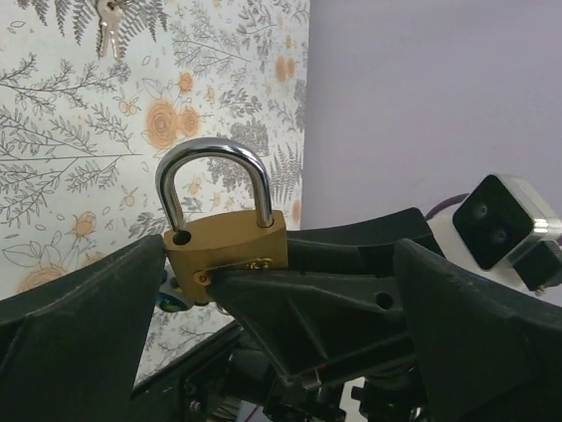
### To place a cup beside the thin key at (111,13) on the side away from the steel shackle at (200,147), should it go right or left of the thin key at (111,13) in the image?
left

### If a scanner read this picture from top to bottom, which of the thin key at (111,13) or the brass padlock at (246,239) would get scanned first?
the thin key

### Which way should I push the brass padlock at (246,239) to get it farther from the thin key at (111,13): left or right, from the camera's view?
right

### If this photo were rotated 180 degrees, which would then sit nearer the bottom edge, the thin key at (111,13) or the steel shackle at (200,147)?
the thin key

